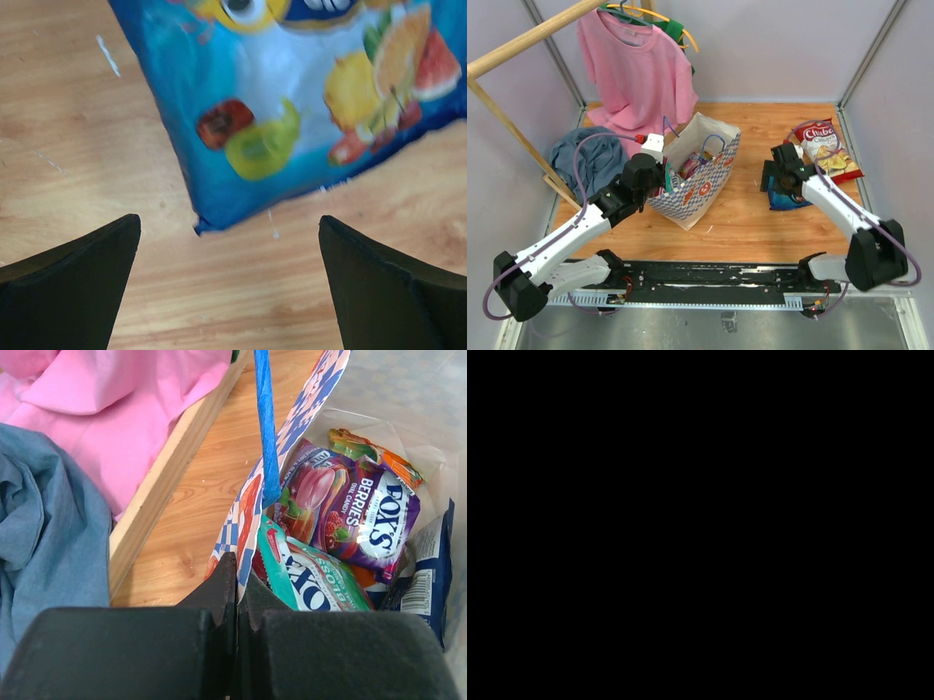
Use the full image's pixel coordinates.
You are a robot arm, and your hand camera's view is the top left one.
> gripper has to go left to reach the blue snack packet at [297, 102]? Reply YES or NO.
NO
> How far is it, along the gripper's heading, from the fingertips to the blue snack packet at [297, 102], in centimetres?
4.0cm
